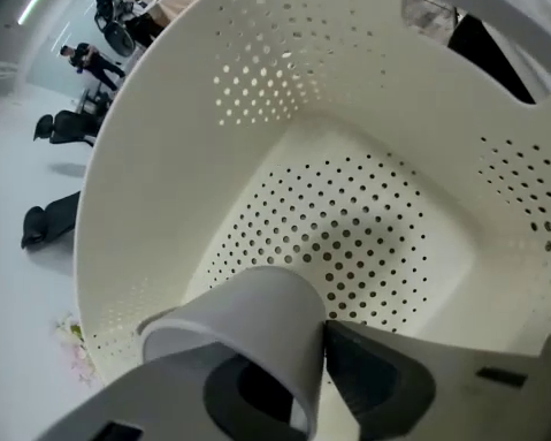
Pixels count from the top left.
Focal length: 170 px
* **measured distance the surface at (x=206, y=271) to the surface at (x=291, y=211) (inches):** 6
* **3D distance between the surface at (x=251, y=252) and the surface at (x=288, y=143) (inches):** 6
* **spatial distance the surface at (x=329, y=301) to the surface at (x=284, y=159) (inches):** 7
* **far object the surface at (x=251, y=252) vs the surface at (x=329, y=301):** surface at (x=251, y=252)
* **the surface at (x=284, y=159) observed depth (inches):** 8
* **nearest to cam (the surface at (x=206, y=271)|the surface at (x=423, y=225)):** surface at (x=423, y=225)
